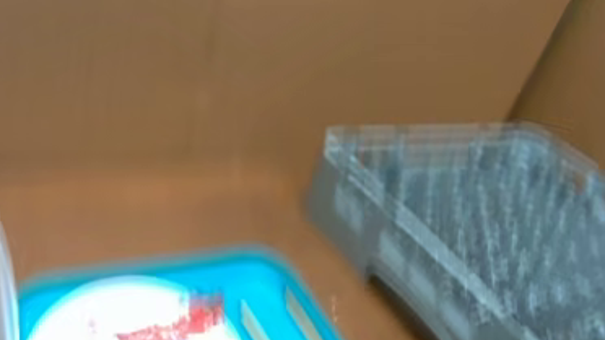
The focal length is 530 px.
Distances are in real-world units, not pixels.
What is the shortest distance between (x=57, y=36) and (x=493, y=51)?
0.691m

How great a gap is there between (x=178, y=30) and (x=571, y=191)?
0.720 m

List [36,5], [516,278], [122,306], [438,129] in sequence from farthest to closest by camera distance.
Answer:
[438,129], [516,278], [36,5], [122,306]

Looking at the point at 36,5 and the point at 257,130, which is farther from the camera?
the point at 257,130

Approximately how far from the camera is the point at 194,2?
0.631 meters

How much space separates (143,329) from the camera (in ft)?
1.559

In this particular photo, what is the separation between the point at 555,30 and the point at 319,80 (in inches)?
18.72

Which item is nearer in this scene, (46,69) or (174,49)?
(46,69)

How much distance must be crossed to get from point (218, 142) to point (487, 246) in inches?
15.74

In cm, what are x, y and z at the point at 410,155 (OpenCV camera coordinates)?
(16.3, -2.1, 82.5)

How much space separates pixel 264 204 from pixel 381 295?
0.700 ft

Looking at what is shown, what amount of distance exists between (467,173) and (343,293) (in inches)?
15.04

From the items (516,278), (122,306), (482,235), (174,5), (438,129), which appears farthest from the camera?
(438,129)

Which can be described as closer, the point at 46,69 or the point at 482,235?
the point at 46,69

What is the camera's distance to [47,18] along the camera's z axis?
0.560 metres

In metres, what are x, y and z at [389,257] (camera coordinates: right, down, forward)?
(0.100, 0.103, 0.621)

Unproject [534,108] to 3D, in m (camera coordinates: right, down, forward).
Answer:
(0.450, -0.119, 1.075)

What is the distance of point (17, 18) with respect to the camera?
0.545 m

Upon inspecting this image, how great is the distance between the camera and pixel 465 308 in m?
0.538

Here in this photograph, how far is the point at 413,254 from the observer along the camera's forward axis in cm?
59.3

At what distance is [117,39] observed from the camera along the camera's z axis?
23.99 inches

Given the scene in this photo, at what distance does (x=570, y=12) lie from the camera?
980 millimetres

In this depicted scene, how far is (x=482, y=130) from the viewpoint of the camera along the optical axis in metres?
1.040
